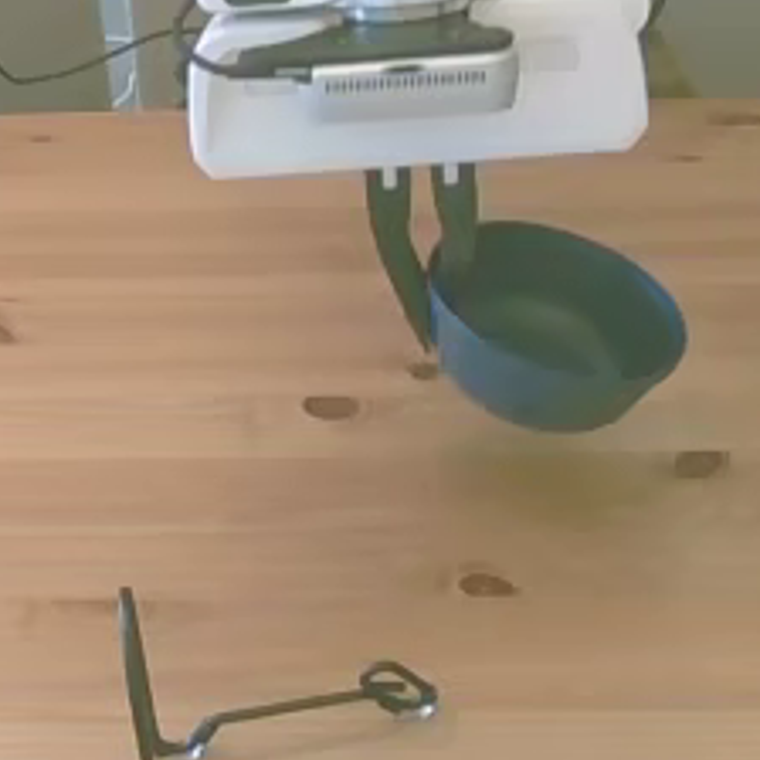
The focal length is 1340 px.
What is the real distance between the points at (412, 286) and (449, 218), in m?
0.038
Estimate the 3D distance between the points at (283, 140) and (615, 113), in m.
0.143
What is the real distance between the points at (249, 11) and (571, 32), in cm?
13.4
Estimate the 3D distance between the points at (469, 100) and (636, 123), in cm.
7.1
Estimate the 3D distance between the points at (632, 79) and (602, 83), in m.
0.013
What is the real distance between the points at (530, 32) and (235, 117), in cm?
13.2
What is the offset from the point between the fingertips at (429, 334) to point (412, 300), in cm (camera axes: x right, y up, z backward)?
-1.0, 1.8, 1.9
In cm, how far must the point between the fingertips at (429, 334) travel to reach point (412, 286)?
3.4
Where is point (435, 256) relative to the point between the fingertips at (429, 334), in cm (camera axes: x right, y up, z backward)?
0.0, 3.9, 2.9
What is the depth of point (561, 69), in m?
0.564
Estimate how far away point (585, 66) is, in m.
0.562
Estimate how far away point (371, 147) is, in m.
0.587
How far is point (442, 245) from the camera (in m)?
0.610
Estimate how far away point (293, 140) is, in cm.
59.0
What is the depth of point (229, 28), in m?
0.564
